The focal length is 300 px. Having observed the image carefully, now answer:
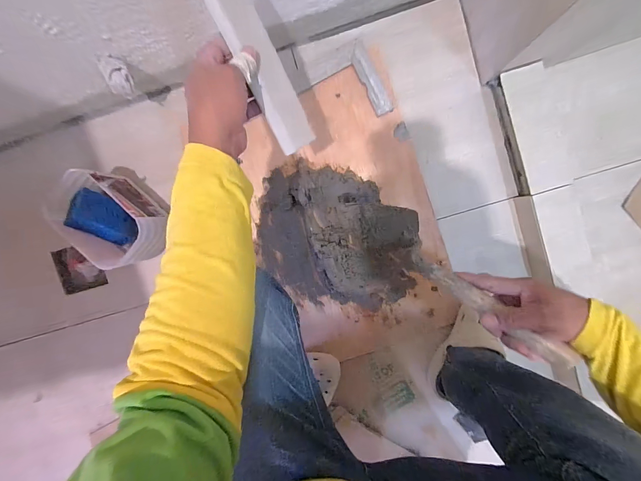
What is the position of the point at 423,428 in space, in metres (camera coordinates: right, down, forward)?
(0.224, 0.410, 0.645)

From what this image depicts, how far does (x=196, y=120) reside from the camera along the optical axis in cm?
28.6

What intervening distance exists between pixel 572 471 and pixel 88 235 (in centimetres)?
75.9

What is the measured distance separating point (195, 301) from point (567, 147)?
2.340ft

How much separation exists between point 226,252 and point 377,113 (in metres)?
0.443

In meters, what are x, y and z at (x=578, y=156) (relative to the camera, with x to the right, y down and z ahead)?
(0.513, -0.167, 0.588)

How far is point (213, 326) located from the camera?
0.257 meters

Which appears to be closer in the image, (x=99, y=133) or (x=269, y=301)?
(x=269, y=301)

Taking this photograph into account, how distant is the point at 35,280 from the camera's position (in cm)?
113.9

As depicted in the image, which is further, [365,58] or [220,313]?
[365,58]

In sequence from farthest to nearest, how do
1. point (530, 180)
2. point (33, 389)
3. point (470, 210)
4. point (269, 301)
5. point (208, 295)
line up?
point (33, 389), point (470, 210), point (530, 180), point (269, 301), point (208, 295)

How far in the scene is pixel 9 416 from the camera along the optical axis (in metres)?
0.678

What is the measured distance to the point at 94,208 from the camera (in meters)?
0.582

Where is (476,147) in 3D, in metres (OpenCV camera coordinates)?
(0.318, -0.188, 0.604)

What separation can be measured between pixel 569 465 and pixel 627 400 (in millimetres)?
119

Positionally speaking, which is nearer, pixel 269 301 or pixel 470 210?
pixel 269 301

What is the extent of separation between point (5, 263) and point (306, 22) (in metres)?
1.262

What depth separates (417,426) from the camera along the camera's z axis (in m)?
0.646

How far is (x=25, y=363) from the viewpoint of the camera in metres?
0.717

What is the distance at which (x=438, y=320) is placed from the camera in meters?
0.625

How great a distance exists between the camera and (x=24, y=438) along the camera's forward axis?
2.273 ft

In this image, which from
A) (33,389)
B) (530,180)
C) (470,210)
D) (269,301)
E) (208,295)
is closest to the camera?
(208,295)

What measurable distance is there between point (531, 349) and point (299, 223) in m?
0.423
